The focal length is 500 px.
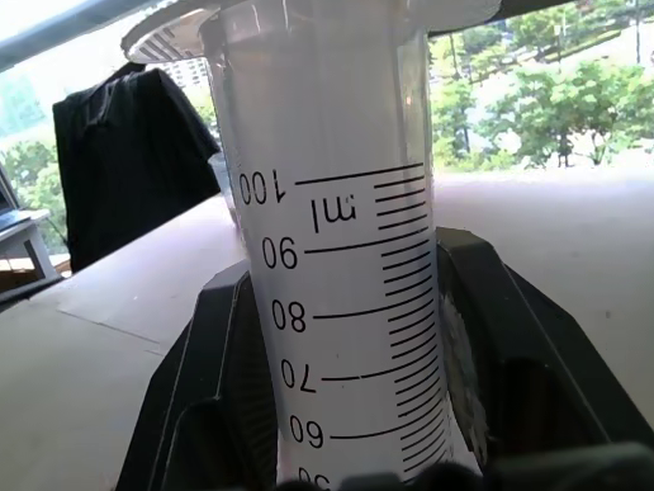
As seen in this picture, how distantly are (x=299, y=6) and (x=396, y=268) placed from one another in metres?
0.04

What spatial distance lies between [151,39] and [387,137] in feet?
0.14

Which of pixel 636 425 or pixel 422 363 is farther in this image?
pixel 422 363

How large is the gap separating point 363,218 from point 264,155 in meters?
0.02

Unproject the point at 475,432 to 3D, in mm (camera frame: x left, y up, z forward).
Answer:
(-22, -27, 74)

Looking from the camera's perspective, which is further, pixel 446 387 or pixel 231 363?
pixel 446 387

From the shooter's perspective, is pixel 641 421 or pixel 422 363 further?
pixel 422 363

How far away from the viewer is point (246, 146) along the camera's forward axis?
0.08 metres

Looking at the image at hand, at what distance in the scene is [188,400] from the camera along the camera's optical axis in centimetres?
6.3

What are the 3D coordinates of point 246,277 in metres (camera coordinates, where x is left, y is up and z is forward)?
(0.015, -0.006, 0.090)

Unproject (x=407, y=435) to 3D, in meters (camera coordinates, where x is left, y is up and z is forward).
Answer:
(-0.014, -0.033, 0.087)

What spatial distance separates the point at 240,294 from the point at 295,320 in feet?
0.04

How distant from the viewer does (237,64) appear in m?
0.08

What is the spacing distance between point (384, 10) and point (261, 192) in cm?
3.3

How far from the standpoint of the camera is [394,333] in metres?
0.08

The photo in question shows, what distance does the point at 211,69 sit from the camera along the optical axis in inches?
3.21

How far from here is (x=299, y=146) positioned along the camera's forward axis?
0.07 metres

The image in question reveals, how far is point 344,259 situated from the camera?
7.7 cm

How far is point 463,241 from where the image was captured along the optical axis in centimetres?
8.9

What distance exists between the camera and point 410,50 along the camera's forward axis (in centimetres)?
7.9
